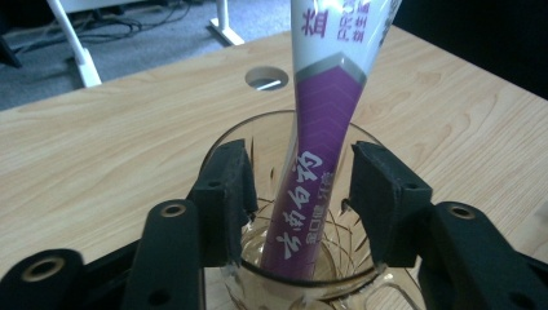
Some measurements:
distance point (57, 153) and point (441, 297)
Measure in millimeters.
Around 280 mm, point to point.
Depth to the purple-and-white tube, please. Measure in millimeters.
Approximately 97 mm.
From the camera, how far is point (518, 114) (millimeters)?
It's roughly 300 mm from the lens.
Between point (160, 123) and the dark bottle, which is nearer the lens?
This image doesn't seem to have a dark bottle in it.
